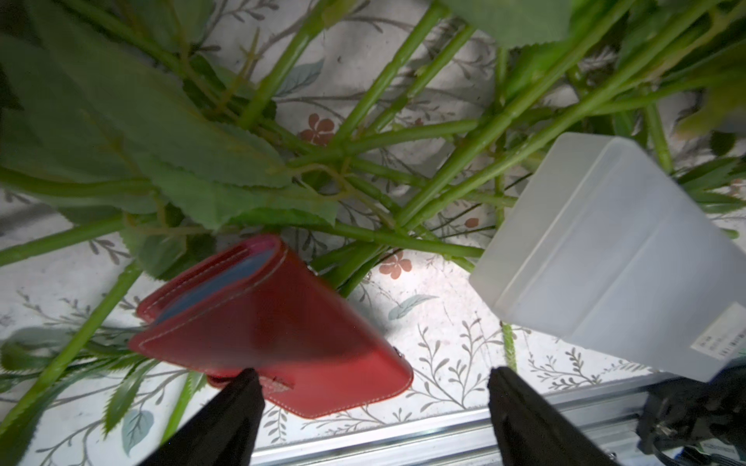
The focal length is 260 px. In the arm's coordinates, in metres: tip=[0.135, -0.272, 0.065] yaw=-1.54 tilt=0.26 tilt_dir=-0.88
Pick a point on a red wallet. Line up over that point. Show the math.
Red wallet: at (247, 311)
Going straight down, the gripper lands at: (365, 348)
Gap right in the image ~ -0.041 m
Gap up in the image ~ 0.025 m
Image right, in the arm's axes = (cos(yaw), sin(yaw)) = (cos(-1.54), sin(-1.54)) = (0.031, -1.000)
Image up, in the arm's axes = (-sin(yaw), cos(yaw)) = (1.000, 0.031)
Move = gap right * image right + gap up * image up = -0.041 * (0.031, -1.000) + 0.025 * (1.000, 0.031) = (0.024, 0.042) m
New position = tip + move = (0.135, -0.272) + (0.024, 0.042) = (0.159, -0.230) m
Length of the move = sqrt(0.024**2 + 0.042**2) = 0.048 m
Lined up before moving (within 0.02 m)? 0.048 >= 0.02, so no
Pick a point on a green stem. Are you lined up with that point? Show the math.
Green stem: at (81, 233)
Going straight down, the gripper lands at: (365, 348)
Gap right in the image ~ -0.104 m
Gap up in the image ~ 0.047 m
Image right, in the arm's axes = (cos(yaw), sin(yaw)) = (cos(-1.54), sin(-1.54)) = (0.031, -1.000)
Image up, in the arm's axes = (-sin(yaw), cos(yaw)) = (1.000, 0.031)
Move = gap right * image right + gap up * image up = -0.104 * (0.031, -1.000) + 0.047 * (1.000, 0.031) = (0.044, 0.105) m
New position = tip + move = (0.135, -0.272) + (0.044, 0.105) = (0.179, -0.167) m
Length of the move = sqrt(0.044**2 + 0.105**2) = 0.114 m
Lined up (within 0.02 m)? 0.114 >= 0.02, so no
